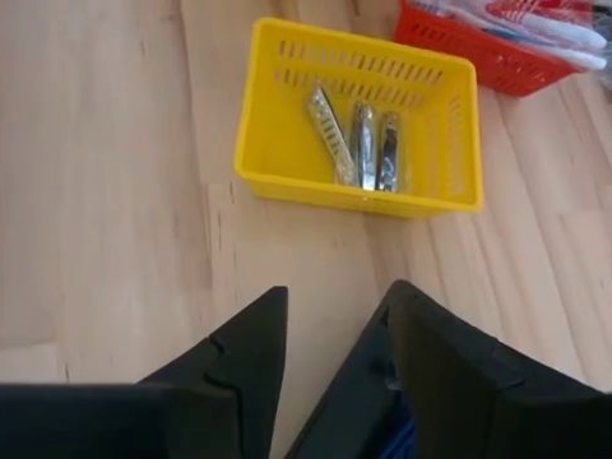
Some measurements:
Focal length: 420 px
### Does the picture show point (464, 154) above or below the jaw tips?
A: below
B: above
B

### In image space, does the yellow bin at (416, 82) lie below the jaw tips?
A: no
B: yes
A

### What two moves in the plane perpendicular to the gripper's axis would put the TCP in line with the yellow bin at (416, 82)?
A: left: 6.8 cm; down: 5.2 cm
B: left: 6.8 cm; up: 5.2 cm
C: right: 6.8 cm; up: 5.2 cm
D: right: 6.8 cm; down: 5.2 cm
C

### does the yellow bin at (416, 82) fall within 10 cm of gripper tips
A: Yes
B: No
B

